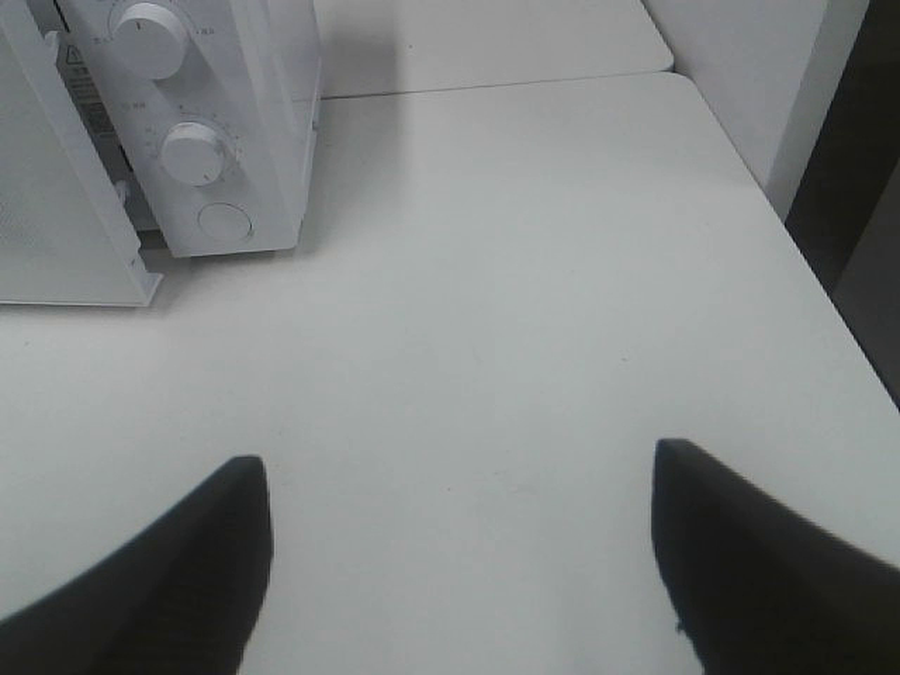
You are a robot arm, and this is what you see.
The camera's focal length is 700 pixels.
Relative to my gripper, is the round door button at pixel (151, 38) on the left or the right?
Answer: Left.
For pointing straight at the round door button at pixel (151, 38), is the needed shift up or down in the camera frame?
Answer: Up.
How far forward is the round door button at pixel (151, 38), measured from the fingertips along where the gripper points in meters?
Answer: 0.31 metres.
